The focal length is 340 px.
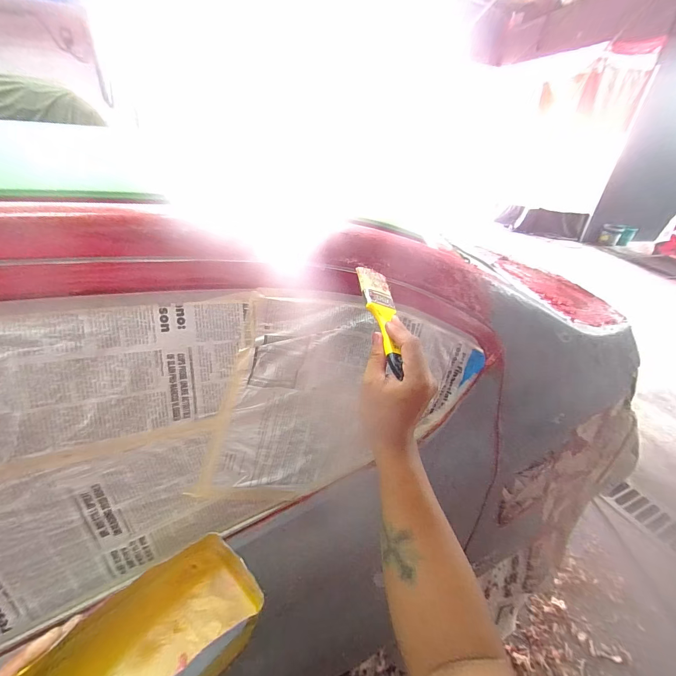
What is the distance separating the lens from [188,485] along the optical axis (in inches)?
16.88

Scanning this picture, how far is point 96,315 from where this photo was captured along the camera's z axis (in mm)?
359

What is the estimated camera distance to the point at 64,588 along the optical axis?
38.3 cm

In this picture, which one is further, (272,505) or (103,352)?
(272,505)

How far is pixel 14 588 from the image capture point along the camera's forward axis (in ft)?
1.18

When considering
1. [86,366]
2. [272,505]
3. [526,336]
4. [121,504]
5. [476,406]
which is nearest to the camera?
[86,366]

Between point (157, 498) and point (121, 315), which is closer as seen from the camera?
point (121, 315)

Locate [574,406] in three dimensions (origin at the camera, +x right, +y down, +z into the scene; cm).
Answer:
(56.7, 16.5, 81.0)

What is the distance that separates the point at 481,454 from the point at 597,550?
1625 mm

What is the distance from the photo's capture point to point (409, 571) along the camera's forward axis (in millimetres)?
350

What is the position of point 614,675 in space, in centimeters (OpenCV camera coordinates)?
(103.0, 126.0, 125.9)

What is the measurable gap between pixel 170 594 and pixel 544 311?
834 mm

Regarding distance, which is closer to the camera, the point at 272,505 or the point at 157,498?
the point at 157,498

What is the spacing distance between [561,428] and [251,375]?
2.426ft

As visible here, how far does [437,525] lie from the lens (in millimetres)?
367

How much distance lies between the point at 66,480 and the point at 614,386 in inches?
47.36

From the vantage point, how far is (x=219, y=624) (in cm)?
33.3

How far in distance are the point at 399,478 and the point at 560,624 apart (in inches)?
64.14

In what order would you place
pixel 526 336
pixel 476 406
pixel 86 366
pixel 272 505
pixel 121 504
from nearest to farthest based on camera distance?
pixel 86 366 < pixel 121 504 < pixel 272 505 < pixel 476 406 < pixel 526 336

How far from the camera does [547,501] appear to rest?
887 millimetres

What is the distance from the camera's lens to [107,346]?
1.199 feet

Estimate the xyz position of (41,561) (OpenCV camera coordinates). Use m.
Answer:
(-0.323, 0.243, 0.368)

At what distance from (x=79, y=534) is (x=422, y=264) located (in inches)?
22.78
